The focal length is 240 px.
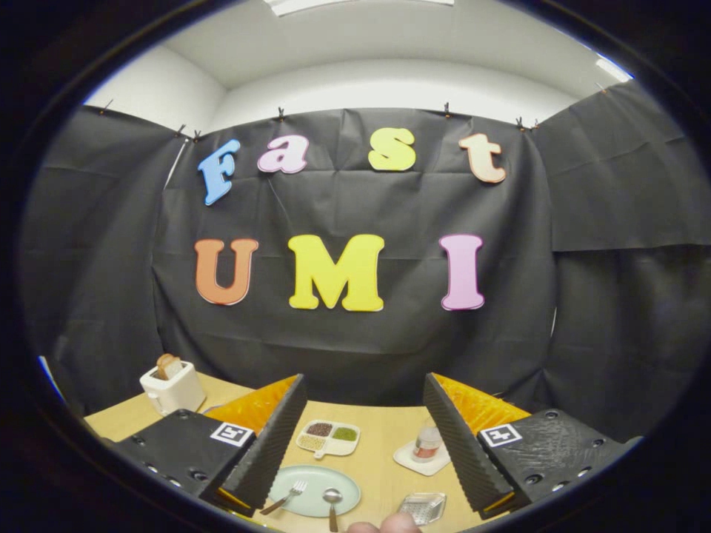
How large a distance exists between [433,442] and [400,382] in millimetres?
448

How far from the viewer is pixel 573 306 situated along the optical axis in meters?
0.563

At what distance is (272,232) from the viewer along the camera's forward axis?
2.685 feet

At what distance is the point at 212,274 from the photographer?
821mm

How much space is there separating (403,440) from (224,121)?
5.489 ft

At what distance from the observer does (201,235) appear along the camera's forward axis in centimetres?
83.3

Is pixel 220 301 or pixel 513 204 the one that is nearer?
pixel 513 204

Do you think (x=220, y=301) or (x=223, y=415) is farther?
(x=220, y=301)

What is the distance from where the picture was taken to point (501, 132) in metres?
0.721

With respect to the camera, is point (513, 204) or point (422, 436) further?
point (513, 204)

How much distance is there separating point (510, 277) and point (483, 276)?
0.117 meters

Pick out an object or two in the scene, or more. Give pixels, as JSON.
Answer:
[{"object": "wire cutlery holder", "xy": [422, 508]}, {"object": "pale green plate", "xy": [319, 480]}, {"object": "white toaster", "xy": [173, 386]}, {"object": "white coaster", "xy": [426, 469]}]

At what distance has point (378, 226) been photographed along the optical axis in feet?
2.598

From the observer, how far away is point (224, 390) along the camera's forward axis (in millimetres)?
654

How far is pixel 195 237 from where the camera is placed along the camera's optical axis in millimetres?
835

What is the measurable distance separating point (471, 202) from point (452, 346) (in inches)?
23.73

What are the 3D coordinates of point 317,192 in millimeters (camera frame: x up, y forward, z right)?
(300, 799, -138)

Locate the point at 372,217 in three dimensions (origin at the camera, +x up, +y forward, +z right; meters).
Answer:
(0.191, 0.790, 0.057)
